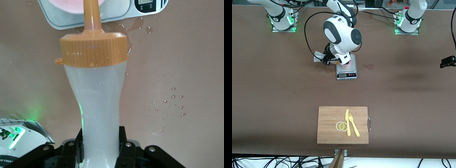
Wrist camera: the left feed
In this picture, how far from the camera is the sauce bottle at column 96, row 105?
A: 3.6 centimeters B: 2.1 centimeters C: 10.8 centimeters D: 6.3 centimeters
C
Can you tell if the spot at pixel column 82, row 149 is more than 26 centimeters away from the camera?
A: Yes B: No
B
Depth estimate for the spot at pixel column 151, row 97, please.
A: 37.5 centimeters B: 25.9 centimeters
A
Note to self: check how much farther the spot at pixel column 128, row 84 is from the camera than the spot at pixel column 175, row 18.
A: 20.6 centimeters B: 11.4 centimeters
B
